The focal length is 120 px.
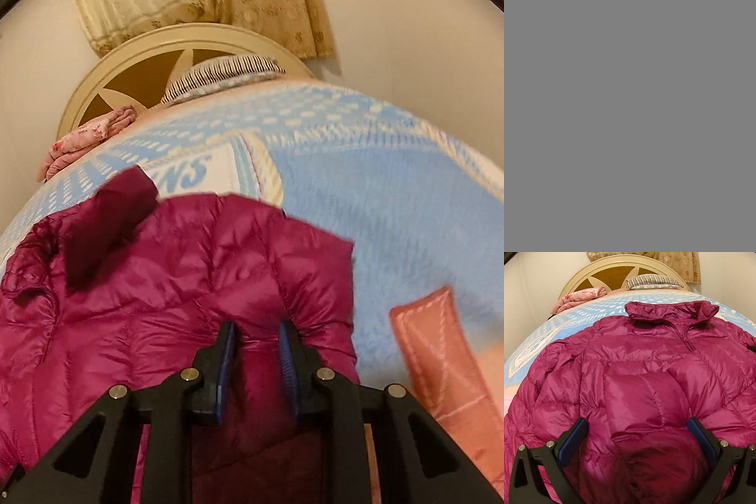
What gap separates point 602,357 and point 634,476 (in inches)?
5.33

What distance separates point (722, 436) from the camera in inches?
2.76

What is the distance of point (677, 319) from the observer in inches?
9.60

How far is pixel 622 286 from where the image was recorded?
3.878 ft

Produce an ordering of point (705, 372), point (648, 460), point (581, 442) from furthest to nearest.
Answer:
point (705, 372) > point (581, 442) > point (648, 460)

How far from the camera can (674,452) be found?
6.4 centimetres

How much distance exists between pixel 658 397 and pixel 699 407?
43 millimetres

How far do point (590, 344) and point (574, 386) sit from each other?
7.9 cm

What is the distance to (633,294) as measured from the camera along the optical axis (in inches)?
28.51

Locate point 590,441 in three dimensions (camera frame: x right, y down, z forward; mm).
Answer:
(-34, 53, 86)

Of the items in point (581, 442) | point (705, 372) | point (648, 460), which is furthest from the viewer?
point (705, 372)

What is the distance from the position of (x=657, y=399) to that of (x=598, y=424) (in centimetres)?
5.5

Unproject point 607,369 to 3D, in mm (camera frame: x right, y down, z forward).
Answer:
(-26, -10, 136)

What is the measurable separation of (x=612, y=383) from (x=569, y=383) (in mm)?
62

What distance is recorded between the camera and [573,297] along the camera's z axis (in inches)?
33.29

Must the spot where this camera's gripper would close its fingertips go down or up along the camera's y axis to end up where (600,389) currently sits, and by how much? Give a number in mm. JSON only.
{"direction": "up", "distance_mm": 30}

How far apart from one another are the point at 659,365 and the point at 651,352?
2.3 cm

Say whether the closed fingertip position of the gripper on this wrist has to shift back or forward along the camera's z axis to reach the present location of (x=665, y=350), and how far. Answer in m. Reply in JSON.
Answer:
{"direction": "forward", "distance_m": 0.025}

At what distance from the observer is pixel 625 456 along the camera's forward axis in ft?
0.220

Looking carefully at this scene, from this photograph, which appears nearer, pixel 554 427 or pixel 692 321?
pixel 554 427

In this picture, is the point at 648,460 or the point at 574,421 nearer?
the point at 648,460

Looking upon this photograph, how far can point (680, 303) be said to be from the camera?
0.871 ft

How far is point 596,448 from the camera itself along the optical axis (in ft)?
0.268

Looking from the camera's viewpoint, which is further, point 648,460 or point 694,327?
point 694,327

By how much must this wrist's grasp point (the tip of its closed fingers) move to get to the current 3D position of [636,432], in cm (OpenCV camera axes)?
(-0.2, -0.4, -5.1)

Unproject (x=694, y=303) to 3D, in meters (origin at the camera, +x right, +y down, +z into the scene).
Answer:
(0.165, -0.201, 0.233)

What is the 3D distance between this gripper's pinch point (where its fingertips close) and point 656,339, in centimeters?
11.9
